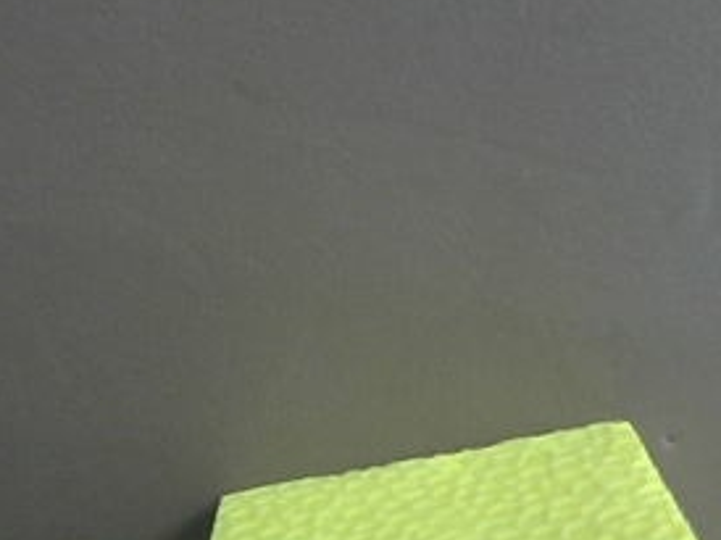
Operator: Guess how far the surface at 459,422 is from the lens.
Robot: 180 mm
Operator: Estimate the real-world distance between the surface at 122,327 and the surface at 459,422.
Robot: 50 mm
Operator: From where this photo was taken, how far away is the surface at 243,507?
Robot: 178 mm
Operator: How far are the surface at 190,169 and the surface at 672,38 from each other?
Robot: 70 mm
Operator: In this image, is the surface at 190,169 over 270 mm away from the camera? Return a boolean.
Robot: false
Operator: the surface at 672,38 further than 100 mm from cam
Return a boolean.
Robot: true
Operator: Camera-to-surface at 101,248 range?
Robot: 174 mm
Operator: How far into the scene is the surface at 230,198, counting from the camera?
Robot: 173 mm
